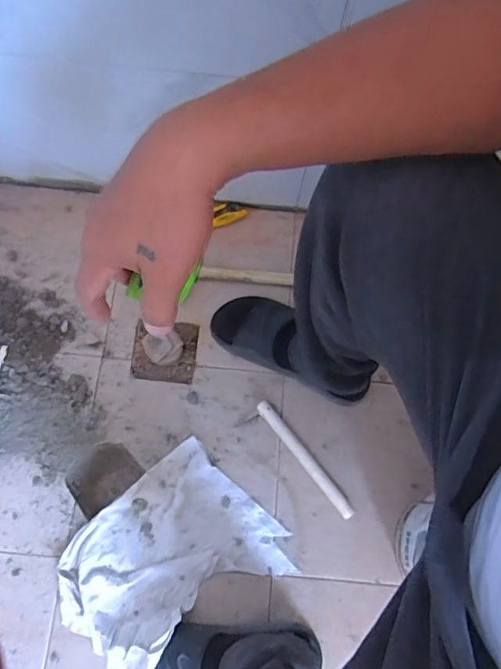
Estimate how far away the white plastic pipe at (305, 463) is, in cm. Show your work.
Edges: (259, 402), (352, 516)
Actual size ≈ 22.3 cm
Apparent size = sqrt((352 - 259)^2 + (516 - 402)^2) = 147 px
Focal length ≈ 490 px
Depth = focal length * actual size / apparent size = 490 * 22.3 / 147 = 74.3 cm
